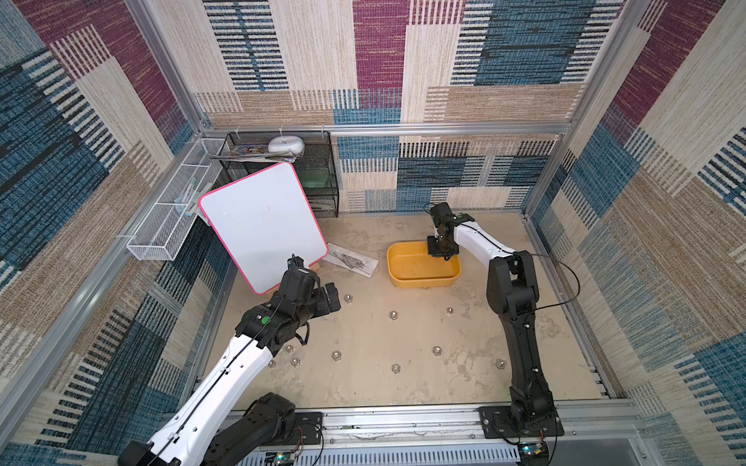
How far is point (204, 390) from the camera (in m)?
0.435
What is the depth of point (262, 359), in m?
0.479
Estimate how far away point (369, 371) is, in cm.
83.9
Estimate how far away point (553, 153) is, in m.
1.045
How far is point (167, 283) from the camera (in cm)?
80.0
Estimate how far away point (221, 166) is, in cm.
89.2
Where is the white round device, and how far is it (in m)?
(290, 145), 0.904 m
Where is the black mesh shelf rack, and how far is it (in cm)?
(310, 153), 104.4 cm
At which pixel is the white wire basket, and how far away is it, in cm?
(162, 233), 71.6 cm
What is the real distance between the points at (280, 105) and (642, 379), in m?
1.245
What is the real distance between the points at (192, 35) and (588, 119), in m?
1.151
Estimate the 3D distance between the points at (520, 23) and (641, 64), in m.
0.312
